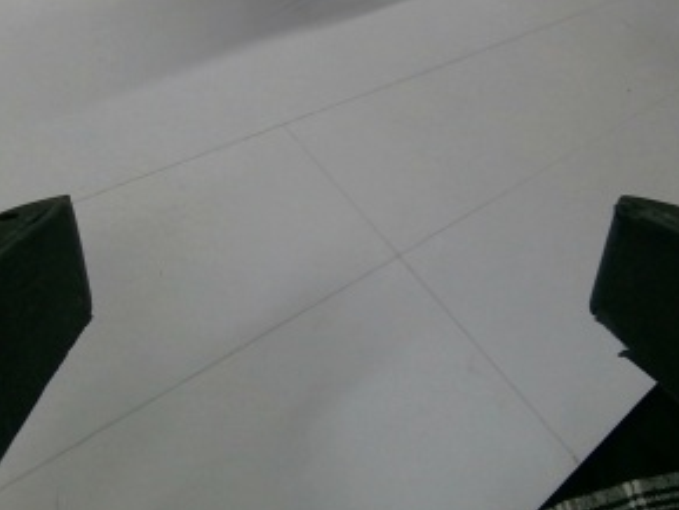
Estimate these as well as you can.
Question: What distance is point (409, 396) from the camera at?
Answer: I'd say 19.8 cm.

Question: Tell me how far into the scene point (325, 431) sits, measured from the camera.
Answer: That's 18.3 cm.

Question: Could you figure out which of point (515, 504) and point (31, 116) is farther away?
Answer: I'd go with point (31, 116).

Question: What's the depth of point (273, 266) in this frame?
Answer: Its depth is about 21.6 cm.

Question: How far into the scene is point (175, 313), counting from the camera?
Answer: Its depth is about 19.4 cm.

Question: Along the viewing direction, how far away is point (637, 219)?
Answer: Its depth is about 8.3 cm.

